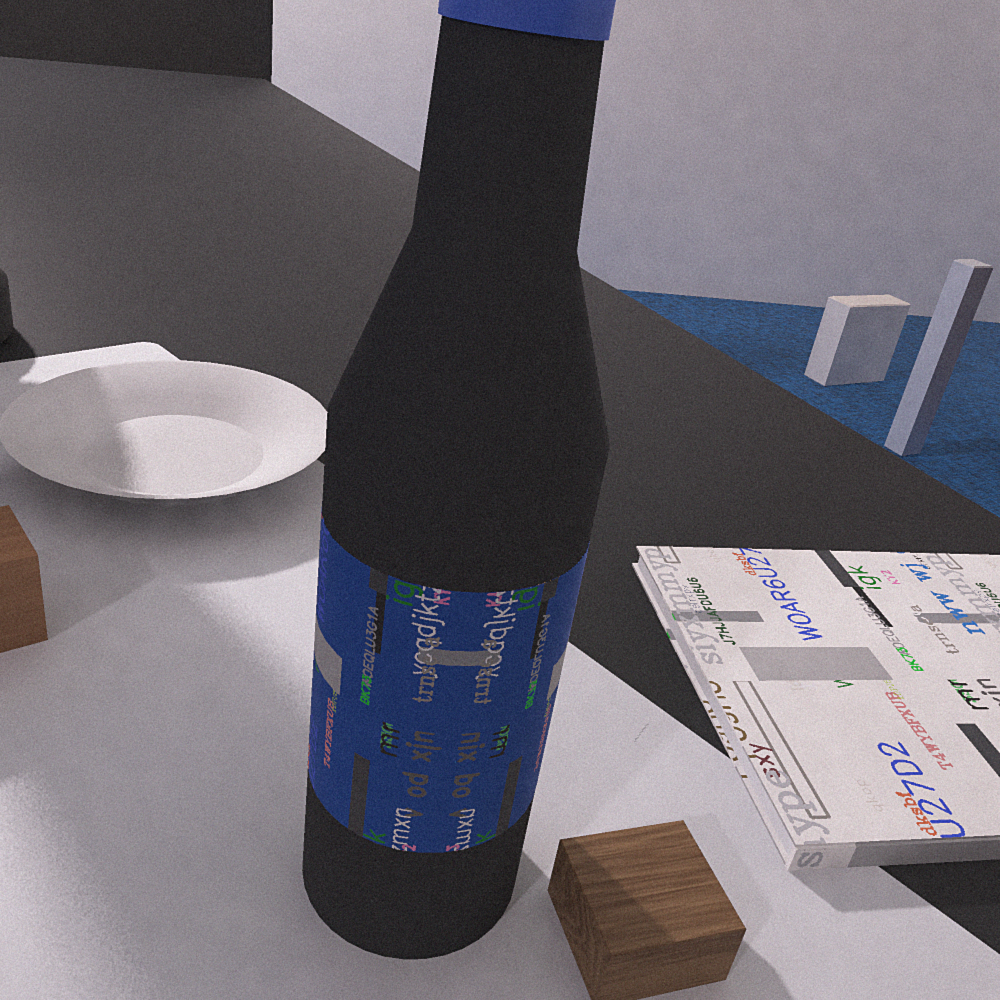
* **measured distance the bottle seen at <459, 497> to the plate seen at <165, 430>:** 328 mm
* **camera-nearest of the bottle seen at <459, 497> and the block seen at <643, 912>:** the bottle
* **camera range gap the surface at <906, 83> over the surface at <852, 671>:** 2793 mm
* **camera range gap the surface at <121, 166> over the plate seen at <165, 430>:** 471 mm
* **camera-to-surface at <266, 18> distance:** 1567 mm
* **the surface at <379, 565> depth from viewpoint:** 189 mm
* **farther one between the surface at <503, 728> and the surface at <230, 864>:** the surface at <230, 864>
